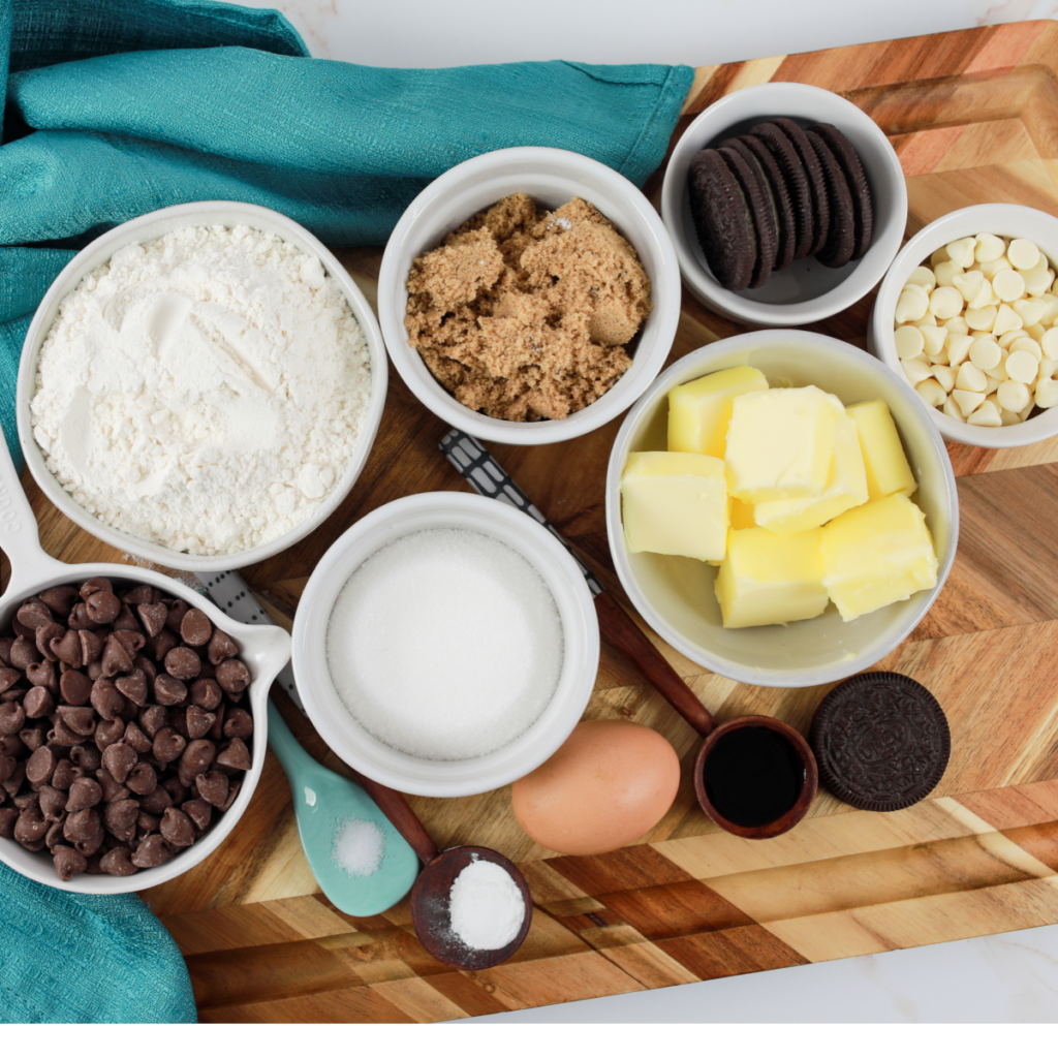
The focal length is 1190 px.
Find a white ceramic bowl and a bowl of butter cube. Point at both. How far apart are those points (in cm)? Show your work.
White ceramic bowl: at (146, 234), depth ≈ 36.8 cm
Bowl of butter cube: at (781, 508), depth ≈ 35.4 cm
Offset across the image ≈ 21.1 cm
Depth offset = 36.8 - 35.4 = 1.4 cm
Total distance = sqrt(offset across the image^2 + depth offset^2) = sqrt(21.1^2 + 1.4^2) = 21.1 cm
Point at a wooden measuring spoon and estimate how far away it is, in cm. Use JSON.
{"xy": [651, 655], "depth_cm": 39.2}
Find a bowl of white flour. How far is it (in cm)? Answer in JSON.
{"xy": [203, 386], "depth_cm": 35.3}
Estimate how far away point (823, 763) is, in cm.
39.1
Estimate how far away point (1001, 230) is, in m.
0.389
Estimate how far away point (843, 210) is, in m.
0.369
